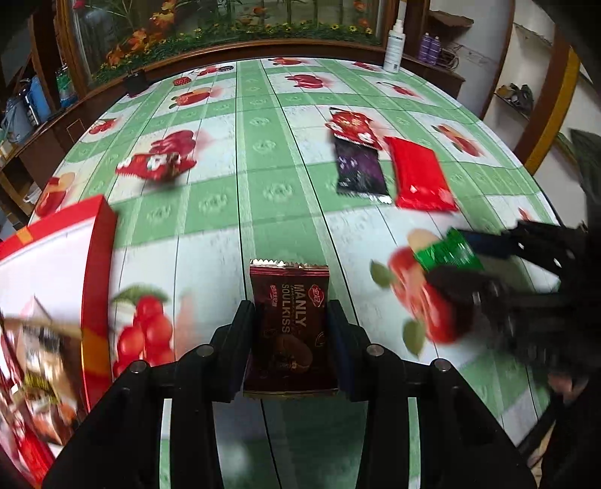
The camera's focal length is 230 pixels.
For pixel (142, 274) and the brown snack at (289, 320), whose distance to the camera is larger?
pixel (142, 274)

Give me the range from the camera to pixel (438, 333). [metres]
about 0.118 meters

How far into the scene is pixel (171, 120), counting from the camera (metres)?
about 0.265 meters

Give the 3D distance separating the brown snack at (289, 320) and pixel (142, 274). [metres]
about 0.109 meters

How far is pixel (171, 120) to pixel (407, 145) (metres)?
about 0.309 meters

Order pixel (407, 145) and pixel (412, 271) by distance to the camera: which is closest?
pixel (412, 271)

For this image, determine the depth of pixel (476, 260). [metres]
about 0.123 meters

